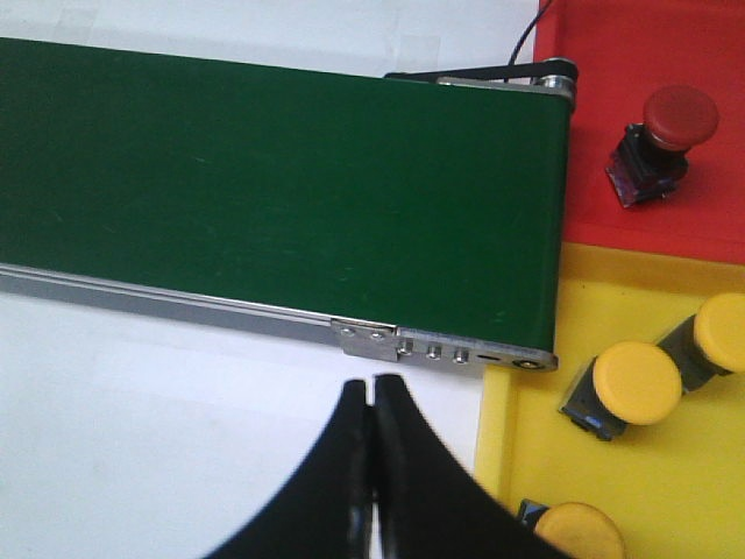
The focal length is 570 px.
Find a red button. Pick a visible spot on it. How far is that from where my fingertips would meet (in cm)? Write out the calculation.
Where the fingertips would meet: at (383, 423), depth ≈ 11.7 cm
Red button: at (681, 115), depth ≈ 30.9 cm
Forward = object depth - fingertip depth = 30.9 - 11.7 = 19.2 cm
Right of the fingertips ≈ 16.4 cm
Down from the fingertips ≈ -11.2 cm
Total distance = √(forward² + right² + down²) = √(19.2² + 16.4² + (-11.2)²) = 27.6 cm
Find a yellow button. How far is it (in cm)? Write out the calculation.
Location: (637, 383)
Opposite edges: (603, 404), (671, 359)
Size in the image = √((671 - 603)² + (404 - 359)²) = 82 px
Real size ≈ 3.8 cm
Distance from the camera = focal length · real size / size in the image = 570 · 3.8 / 82 = 26.4 cm
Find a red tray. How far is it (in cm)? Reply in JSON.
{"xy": [632, 47], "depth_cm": 41.8}
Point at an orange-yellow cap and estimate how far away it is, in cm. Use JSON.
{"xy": [573, 526], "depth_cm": 24.2}
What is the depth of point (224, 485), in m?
0.333
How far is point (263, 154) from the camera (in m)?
0.328
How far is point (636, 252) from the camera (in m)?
0.333
